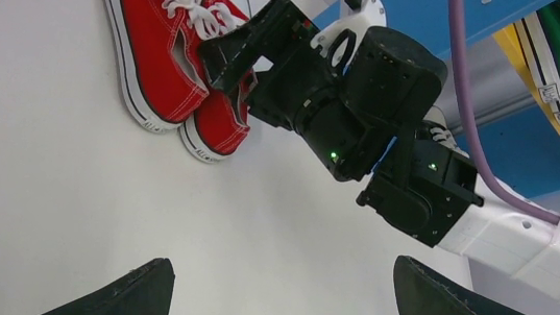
Which direction in the picture, left or right, would the red shoe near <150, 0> travel if it were pushed directly away from the gripper? Answer: left
Could the gripper sweep through the whole left half of the photo and hit the red shoe? Answer: yes
If the yellow board near <507, 37> were slid straight up to the top edge of the photo, would it still be in the right half? Answer: yes
